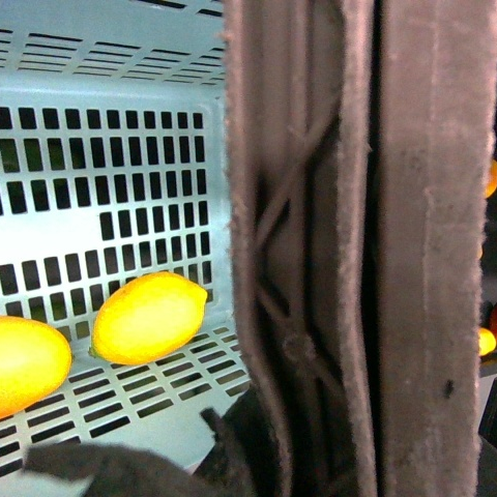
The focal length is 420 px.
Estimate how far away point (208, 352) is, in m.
0.319
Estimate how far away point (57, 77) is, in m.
0.265
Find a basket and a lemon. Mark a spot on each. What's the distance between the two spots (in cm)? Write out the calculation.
Basket: pixel (90, 155), depth ~ 29.2 cm
Lemon: pixel (150, 316), depth ~ 29.0 cm
Offset across the image ~ 12.2 cm
Depth offset = 29.2 - 29.0 = 0.2 cm
Straight-line distance = sqrt(offset across the image**2 + depth offset**2) = sqrt(12.2**2 + 0.2**2) = 12.2 cm
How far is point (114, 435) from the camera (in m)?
0.244
